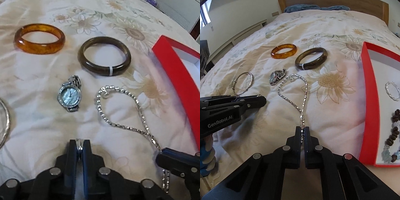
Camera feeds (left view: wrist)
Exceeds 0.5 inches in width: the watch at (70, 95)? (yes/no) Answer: yes
